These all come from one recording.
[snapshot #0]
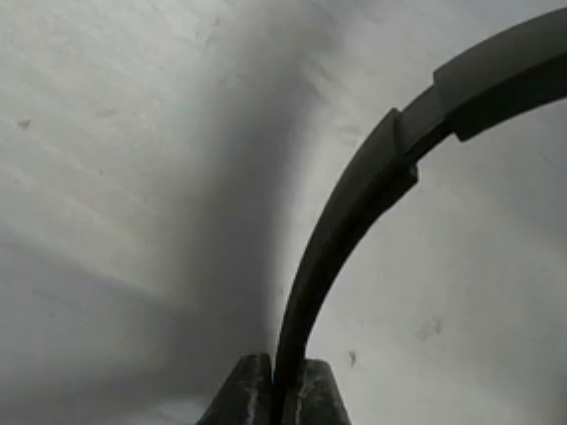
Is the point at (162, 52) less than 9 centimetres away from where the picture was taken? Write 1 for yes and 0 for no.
0
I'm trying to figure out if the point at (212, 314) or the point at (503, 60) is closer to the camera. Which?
point at (503, 60)
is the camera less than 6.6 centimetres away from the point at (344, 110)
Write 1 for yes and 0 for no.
0
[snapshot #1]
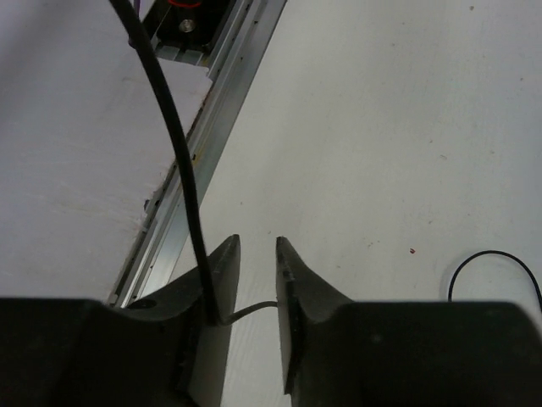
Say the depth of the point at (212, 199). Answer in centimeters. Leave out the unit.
30.8
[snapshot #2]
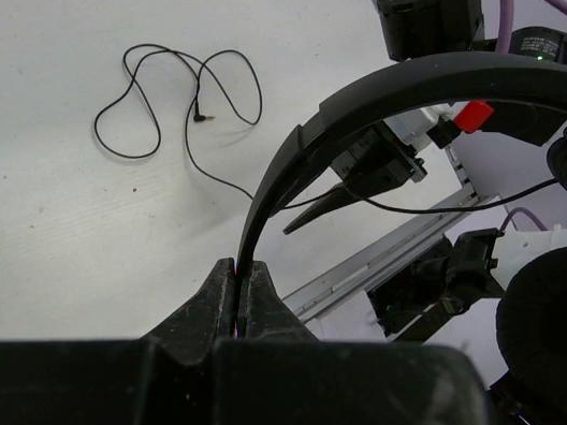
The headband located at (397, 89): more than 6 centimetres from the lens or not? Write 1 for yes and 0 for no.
1
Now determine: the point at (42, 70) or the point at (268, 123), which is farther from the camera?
point at (268, 123)
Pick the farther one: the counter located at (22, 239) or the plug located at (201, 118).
plug
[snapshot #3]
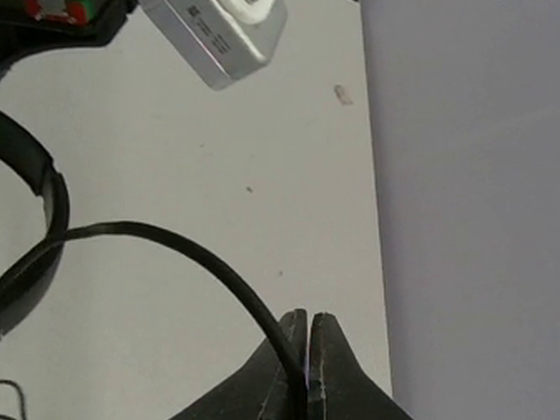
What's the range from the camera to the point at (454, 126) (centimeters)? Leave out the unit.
76.2
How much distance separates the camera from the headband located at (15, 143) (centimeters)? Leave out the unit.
30.0
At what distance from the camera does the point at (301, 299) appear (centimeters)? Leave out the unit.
68.4
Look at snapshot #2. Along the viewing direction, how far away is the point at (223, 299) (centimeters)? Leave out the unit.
10.4
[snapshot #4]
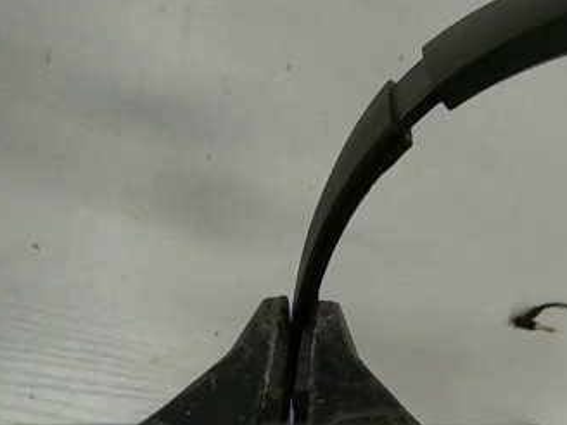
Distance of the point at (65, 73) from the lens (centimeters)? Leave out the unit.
30.3
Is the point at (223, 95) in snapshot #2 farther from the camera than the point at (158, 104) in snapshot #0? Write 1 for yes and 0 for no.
1
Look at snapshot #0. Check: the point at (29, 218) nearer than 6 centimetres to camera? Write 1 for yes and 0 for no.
0
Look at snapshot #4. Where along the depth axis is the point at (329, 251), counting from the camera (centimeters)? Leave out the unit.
12.0
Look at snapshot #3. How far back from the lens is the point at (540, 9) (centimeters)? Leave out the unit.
70.3
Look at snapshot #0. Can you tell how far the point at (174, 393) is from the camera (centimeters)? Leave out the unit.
14.9
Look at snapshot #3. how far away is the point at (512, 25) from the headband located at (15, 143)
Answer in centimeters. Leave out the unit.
59.6
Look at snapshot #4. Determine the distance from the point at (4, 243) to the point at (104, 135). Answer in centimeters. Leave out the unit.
6.3
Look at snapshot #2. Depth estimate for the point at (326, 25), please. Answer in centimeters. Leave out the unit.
70.1
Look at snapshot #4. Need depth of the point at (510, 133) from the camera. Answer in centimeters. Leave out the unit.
40.6
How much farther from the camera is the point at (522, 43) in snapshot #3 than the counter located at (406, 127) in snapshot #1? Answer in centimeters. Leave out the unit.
39.2
